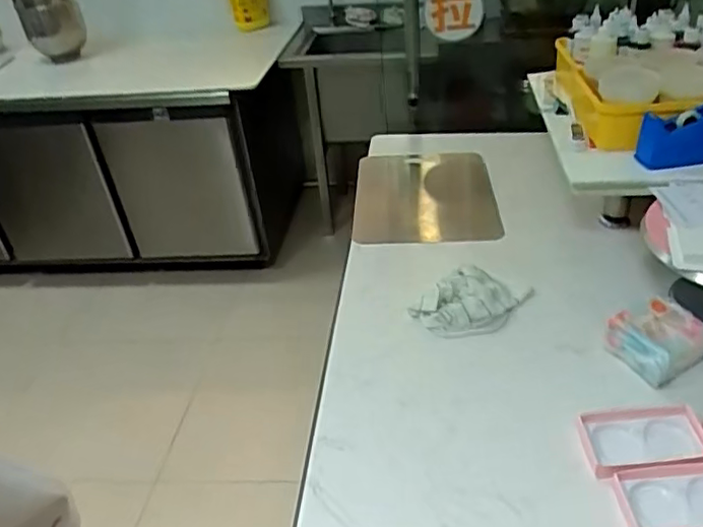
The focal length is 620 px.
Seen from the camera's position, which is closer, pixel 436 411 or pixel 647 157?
pixel 436 411

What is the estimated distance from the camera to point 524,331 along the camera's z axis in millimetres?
959

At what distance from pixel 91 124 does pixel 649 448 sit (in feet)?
7.354

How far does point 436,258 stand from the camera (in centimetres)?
121.3

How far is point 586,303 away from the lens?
3.278ft

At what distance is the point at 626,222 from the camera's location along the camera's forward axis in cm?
119.5

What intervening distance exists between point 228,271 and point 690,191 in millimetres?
2100

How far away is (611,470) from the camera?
28.07 inches

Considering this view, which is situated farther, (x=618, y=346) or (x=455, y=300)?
(x=455, y=300)

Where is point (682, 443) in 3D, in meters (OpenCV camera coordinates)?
(0.417, 0.227, 0.754)

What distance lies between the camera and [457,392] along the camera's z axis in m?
0.898

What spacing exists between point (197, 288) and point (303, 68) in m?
1.053

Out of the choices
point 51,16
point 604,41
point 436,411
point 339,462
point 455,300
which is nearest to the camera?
point 339,462

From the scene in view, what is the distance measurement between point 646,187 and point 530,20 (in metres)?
1.466

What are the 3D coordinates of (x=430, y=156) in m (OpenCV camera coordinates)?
(0.189, -0.255, 1.476)

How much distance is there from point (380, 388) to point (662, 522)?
39.8 centimetres

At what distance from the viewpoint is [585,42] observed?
50.55 inches

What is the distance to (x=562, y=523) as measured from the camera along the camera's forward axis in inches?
26.68

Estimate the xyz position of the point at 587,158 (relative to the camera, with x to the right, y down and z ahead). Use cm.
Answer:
(44.0, -19.5, 112.7)

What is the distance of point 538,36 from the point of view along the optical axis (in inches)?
91.88

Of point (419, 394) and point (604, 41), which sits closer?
point (419, 394)

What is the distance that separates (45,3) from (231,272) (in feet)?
4.156

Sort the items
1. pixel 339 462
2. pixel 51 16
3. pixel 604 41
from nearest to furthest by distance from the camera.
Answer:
pixel 339 462 → pixel 604 41 → pixel 51 16
